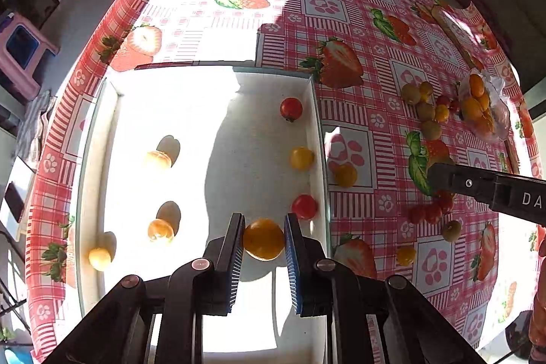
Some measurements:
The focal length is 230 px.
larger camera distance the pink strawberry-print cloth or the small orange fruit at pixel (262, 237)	the pink strawberry-print cloth
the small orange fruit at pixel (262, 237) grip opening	2.1 cm
